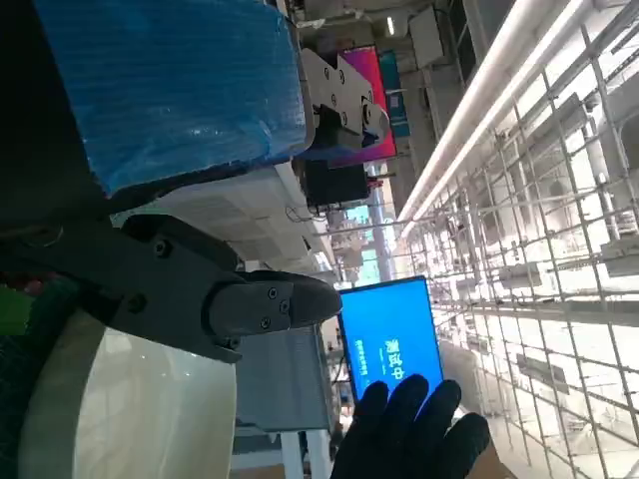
For the spot at pixel (51,433) and the spot at pixel (306,370), whose distance to the camera is larger?
=> the spot at pixel (306,370)
Quick one: depth of the spot at pixel (354,374)? Measure in inches. A rough figure will do.
=> 49 inches
Need the camera-distance difference: the spot at pixel (177,420) minus the spot at pixel (91,428). Measure in inches. A rough figure will do.
=> 5 inches
